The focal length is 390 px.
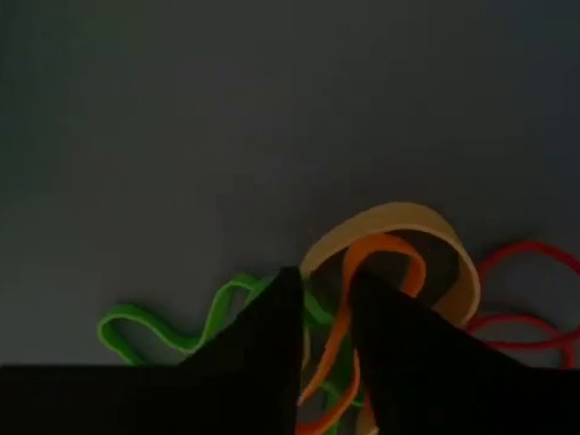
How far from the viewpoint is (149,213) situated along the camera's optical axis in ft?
0.418

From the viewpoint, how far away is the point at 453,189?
0.120 metres

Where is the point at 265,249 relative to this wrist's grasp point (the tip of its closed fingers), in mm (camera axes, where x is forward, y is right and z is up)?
(20, -20, 9)

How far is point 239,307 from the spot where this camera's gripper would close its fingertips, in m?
0.040

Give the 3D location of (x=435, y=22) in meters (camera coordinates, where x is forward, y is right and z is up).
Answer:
(0.107, 0.040, 0.054)

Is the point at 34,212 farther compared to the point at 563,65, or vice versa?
the point at 34,212

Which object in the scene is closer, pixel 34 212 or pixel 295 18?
pixel 295 18

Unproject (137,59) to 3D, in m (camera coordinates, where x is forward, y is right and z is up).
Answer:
(0.114, -0.044, 0.046)

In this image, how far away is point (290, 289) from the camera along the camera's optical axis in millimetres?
90

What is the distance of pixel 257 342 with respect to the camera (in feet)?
0.214

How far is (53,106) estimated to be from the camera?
119 millimetres

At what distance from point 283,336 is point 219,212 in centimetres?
6.5

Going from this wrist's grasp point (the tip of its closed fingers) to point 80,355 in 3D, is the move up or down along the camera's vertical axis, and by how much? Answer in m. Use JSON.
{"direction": "down", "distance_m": 0.032}

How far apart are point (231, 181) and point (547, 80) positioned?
0.097m

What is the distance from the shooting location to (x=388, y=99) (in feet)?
0.372

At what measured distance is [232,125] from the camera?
0.118 metres

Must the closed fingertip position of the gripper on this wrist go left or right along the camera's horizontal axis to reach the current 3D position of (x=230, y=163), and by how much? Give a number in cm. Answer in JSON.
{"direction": "left", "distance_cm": 3.0}

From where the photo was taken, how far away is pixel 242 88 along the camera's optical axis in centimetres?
11.5

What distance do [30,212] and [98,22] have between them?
0.212ft

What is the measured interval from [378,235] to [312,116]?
0.131 ft

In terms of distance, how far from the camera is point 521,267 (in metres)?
0.125

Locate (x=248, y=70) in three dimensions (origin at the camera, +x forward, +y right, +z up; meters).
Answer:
(0.113, -0.012, 0.042)

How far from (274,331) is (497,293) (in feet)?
0.303

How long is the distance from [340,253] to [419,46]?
0.209ft
